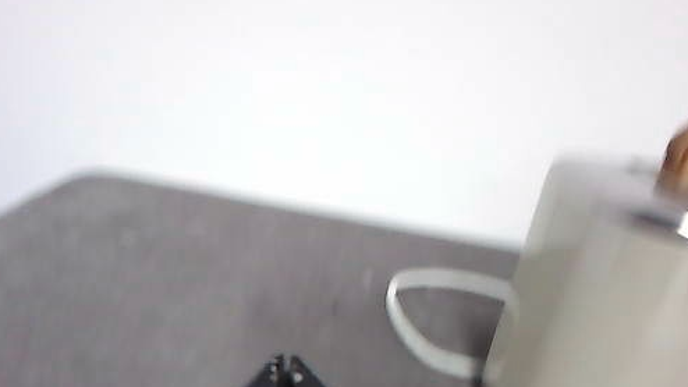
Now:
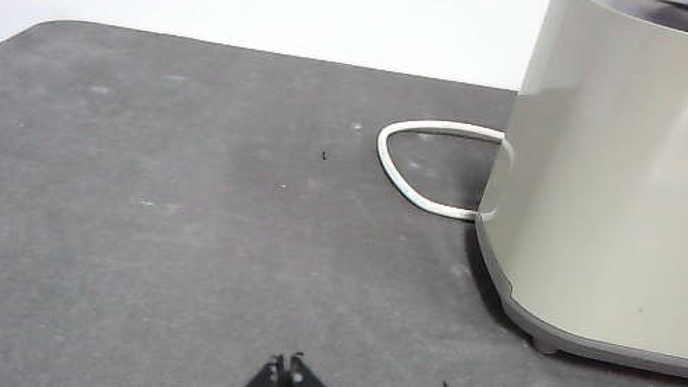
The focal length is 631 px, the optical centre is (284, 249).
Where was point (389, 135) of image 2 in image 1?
[397, 291]
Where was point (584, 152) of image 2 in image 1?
[580, 320]
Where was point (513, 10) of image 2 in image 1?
[510, 175]
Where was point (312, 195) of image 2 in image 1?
[325, 345]
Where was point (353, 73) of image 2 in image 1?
[362, 226]
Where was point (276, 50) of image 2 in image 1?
[291, 204]
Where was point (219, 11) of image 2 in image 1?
[240, 169]
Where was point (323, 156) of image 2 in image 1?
[335, 306]
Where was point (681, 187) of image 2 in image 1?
[673, 356]
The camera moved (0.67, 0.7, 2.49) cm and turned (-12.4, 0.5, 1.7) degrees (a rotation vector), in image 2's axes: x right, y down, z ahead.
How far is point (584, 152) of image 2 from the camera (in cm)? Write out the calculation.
Match in image 1: (580, 320)
Lens distortion: small
Corrected for the turn = (580, 320) rotated by (12.4, -0.5, -1.7) degrees = (573, 174)
Parallax in y = 174 − 152 = 22 px
Pixels from centre = 174 − 249 = -75 px
Depth = (focal length × move down − pixels from centre × move ahead) / parallax = (631 × 0.7 − (-75) × 2.49) / 22 = (441.7 − (-186.75)) / 22 = 628.45 / 22 = 28.6 cm
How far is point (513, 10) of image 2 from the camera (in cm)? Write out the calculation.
Match in image 1: (510, 175)
Lens distortion: small
Corrected for the turn = (510, 175) rotated by (12.4, -0.5, -1.7) degrees = (511, 24)
Parallax in y = 24 − 10 = 14 px
Pixels from centre = 24 − 249 = -225 px
Depth = (focal length × move down − pixels from centre × move ahead) / parallax = (631 × 0.7 − (-225) × 2.49) / 14 = (441.7 − (-560.25)) / 14 = 1001.95 / 14 = 71.6 cm
